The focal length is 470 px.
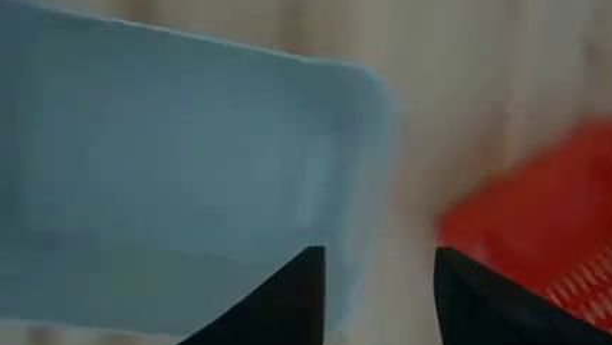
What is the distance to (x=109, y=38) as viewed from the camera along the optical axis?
0.26m

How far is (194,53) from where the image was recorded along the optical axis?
26.0 cm

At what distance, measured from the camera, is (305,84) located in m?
0.27

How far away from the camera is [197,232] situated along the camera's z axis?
0.28 meters

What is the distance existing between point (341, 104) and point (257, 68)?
0.168ft

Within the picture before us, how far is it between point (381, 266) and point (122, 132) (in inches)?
6.83

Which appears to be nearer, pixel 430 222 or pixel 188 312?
pixel 188 312

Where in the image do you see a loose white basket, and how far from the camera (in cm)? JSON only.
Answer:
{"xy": [141, 174], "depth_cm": 27.0}

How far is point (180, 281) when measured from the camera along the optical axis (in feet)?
0.86

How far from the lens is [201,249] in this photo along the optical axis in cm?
28.0

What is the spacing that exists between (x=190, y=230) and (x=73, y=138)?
3.15 inches

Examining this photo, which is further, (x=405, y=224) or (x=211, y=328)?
(x=405, y=224)

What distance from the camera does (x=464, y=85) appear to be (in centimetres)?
27.5

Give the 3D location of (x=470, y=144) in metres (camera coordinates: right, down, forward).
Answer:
(0.103, -0.017, 0.283)

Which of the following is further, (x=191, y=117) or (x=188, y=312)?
(x=191, y=117)

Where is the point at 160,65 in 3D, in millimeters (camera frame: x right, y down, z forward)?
(-78, -58, 261)

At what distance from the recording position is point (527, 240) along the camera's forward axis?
30.0 cm

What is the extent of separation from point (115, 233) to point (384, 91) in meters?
0.18
